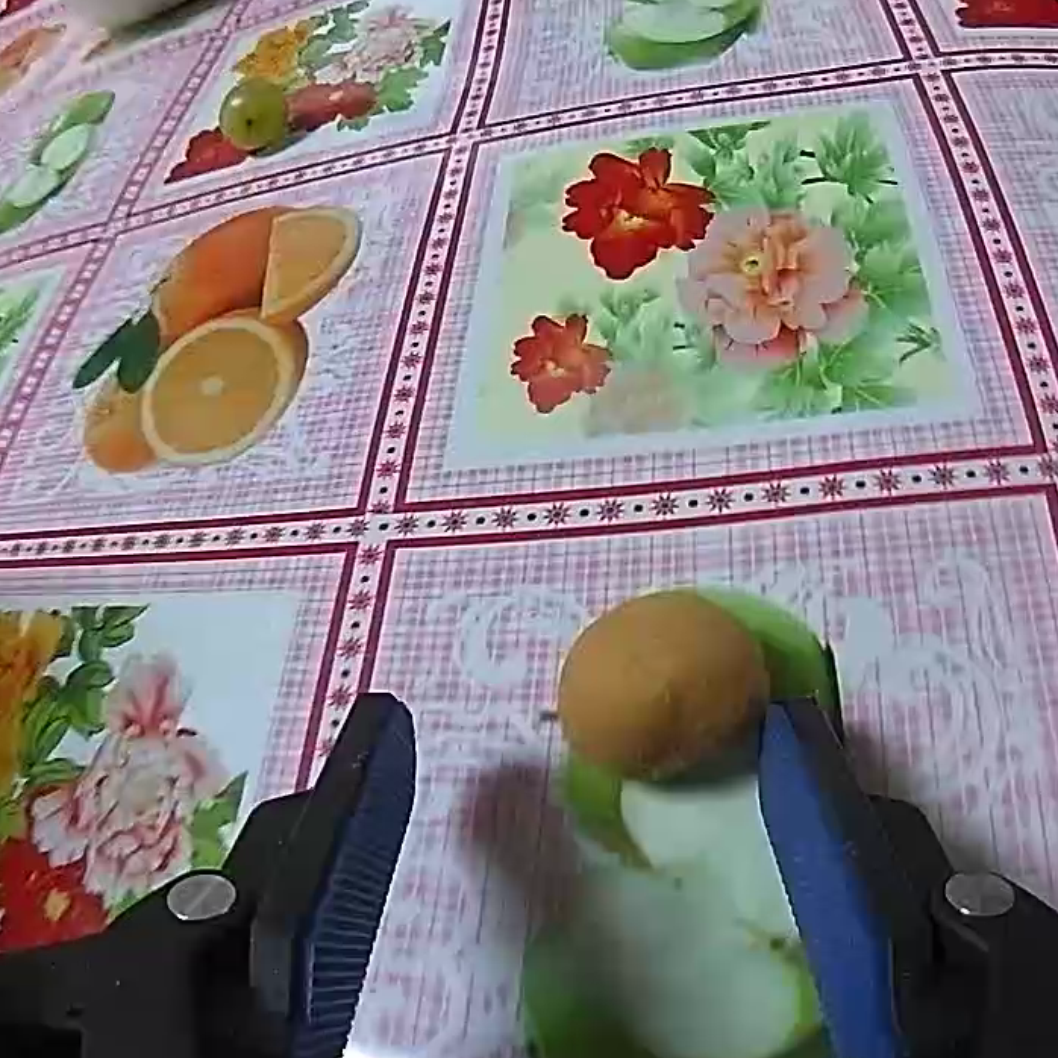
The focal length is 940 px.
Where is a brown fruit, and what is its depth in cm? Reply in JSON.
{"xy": [666, 682], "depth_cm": 11.9}
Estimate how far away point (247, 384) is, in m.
0.204
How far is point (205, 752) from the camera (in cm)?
15.0
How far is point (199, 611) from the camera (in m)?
0.169
